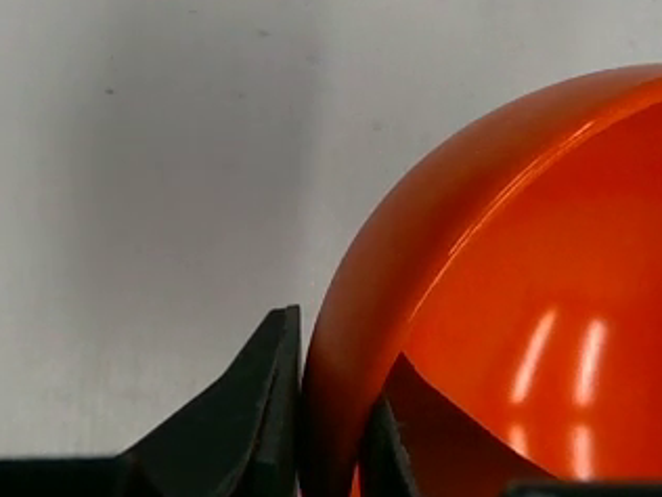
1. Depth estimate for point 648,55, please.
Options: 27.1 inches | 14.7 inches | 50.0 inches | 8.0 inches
14.7 inches
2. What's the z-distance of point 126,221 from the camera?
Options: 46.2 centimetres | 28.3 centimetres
28.3 centimetres
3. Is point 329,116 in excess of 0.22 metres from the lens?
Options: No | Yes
Yes
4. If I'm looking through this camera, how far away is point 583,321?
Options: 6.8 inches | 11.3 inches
6.8 inches
